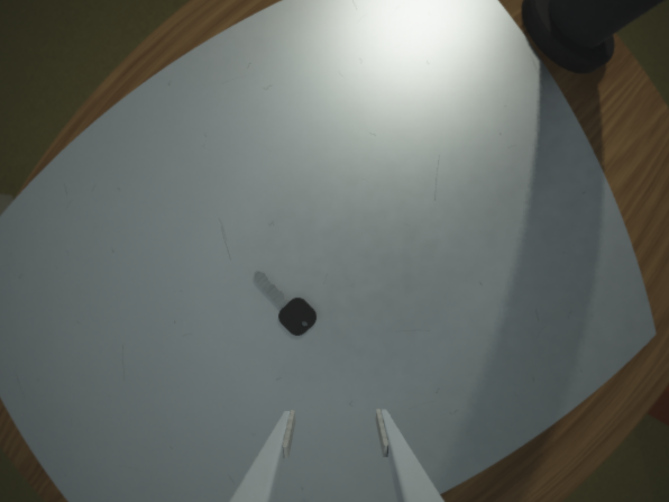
Input: how far away is the surface at (401, 112) from the camera in this shot
No need to be exact.
Output: About 236mm from the camera.
Input: Looking at this photo, what's the depth of the key near (290, 309)? No need to be exact.
Output: It's roughly 237mm from the lens.
Input: Distance from camera to the surface at (118, 385): does it exceed 140mm? (yes/no)
Output: yes
Input: How far does the camera sit from the surface at (478, 390)? No need to be exact.
Output: Its depth is about 242mm.
Input: Camera-to-surface at (519, 292) range? No need to be exact.
Output: The surface at (519, 292) sits about 239mm away.
Input: Is the separation between the surface at (321, 408) and the camera under 110mm? (yes/no)
Output: no
